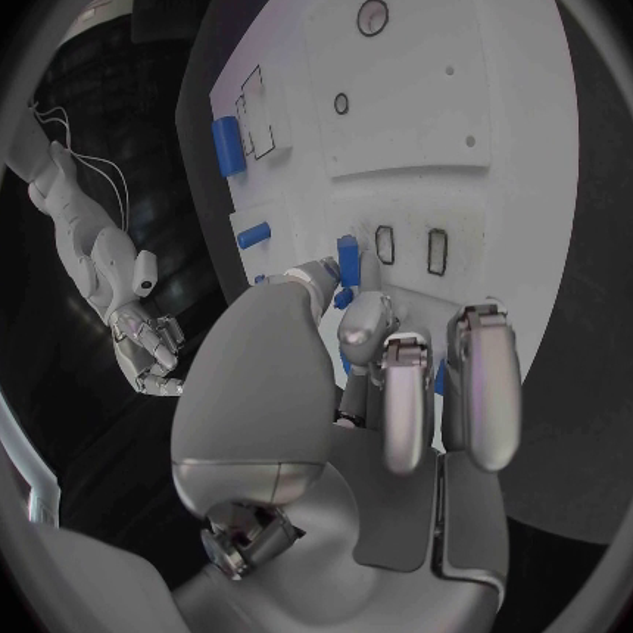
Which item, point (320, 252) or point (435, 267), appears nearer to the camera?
point (435, 267)

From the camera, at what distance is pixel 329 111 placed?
0.111 metres

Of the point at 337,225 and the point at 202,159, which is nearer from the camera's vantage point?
the point at 337,225

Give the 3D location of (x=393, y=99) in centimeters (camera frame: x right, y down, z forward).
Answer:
(4.2, -9.8, 8.0)

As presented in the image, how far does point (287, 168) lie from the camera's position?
171mm

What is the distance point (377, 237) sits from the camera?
0.129m

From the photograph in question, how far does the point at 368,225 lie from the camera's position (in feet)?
0.424

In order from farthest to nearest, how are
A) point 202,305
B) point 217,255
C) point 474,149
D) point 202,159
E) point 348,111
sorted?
point 202,305, point 217,255, point 202,159, point 348,111, point 474,149

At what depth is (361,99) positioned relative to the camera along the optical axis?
0.092m

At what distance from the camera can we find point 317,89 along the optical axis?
0.108m

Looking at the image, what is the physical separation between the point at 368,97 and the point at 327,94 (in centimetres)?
3.4

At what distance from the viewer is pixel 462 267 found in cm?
9.4

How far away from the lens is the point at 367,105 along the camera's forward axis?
9.2 centimetres

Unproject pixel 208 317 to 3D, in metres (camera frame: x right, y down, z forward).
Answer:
(-0.631, 0.006, 1.071)

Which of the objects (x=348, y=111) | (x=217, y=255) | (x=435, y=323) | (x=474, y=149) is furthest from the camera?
(x=217, y=255)

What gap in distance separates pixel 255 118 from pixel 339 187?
0.346 feet

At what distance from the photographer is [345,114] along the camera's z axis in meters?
0.104

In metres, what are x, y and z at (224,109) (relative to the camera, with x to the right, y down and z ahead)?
(-0.129, -0.221, 0.198)

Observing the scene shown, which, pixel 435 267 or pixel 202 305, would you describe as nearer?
pixel 435 267

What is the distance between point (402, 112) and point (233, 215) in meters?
0.255

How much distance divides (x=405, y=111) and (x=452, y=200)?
4.8cm

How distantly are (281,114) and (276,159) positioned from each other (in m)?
0.042

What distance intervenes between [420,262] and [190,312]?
3.927ft
